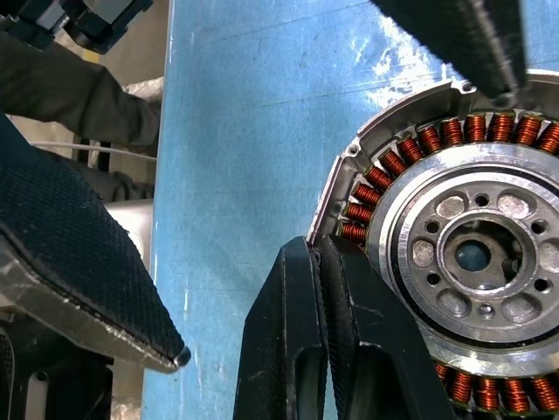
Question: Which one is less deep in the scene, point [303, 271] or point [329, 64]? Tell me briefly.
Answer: Should be point [303, 271].

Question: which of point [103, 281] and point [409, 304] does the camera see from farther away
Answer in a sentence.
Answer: Point [409, 304] lies farther out.

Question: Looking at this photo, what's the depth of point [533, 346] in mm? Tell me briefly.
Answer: 82mm or so.

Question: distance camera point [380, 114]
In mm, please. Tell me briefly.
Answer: Roughly 99mm.

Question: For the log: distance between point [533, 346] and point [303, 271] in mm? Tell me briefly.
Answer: Somewhere around 60mm.

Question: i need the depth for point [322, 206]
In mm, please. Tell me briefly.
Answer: Maybe 104mm.

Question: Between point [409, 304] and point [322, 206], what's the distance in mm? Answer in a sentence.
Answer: It comes to 36mm.

